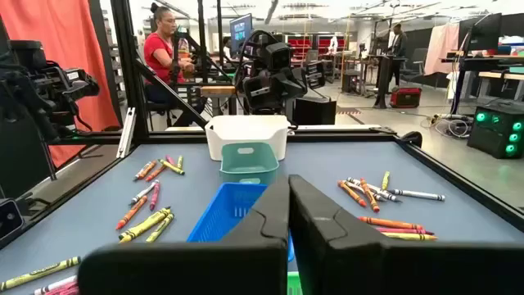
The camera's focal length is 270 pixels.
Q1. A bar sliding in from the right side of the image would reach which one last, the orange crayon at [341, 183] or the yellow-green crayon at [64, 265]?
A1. the yellow-green crayon

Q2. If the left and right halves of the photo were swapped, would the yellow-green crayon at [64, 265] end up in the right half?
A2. yes

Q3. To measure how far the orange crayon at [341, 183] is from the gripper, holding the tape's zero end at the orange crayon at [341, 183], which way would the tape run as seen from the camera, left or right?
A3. left

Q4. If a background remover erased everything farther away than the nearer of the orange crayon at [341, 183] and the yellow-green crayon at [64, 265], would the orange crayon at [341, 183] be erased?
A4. yes

